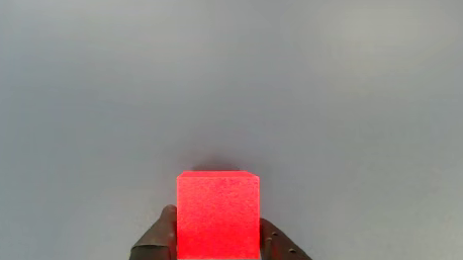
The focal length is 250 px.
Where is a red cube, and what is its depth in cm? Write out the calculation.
Position in the image: (217, 213)
Edge pixels: (177, 215), (260, 215)
Apparent size = 260 − 177 = 83 px
Real size ≈ 3.8 cm
Depth = focal length × real size / apparent size = 250 × 3.8 / 83 = 11.4 cm
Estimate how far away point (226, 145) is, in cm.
14.9
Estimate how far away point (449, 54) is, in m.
0.151
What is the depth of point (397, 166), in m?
0.150
